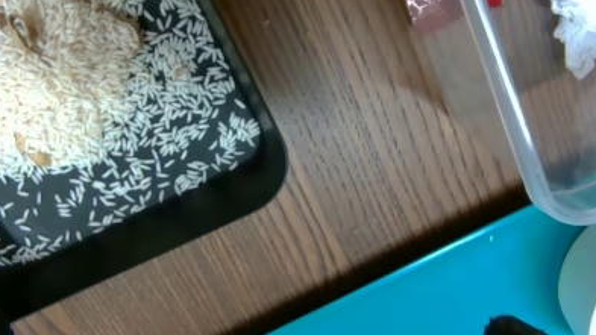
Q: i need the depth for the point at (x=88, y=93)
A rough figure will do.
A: 23 centimeters
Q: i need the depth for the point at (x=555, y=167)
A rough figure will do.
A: 28 centimeters
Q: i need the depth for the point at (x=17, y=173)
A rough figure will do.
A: 24 centimeters
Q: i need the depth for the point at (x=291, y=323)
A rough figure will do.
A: 29 centimeters
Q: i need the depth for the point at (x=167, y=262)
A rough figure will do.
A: 27 centimeters
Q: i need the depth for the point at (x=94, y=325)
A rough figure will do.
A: 28 centimeters
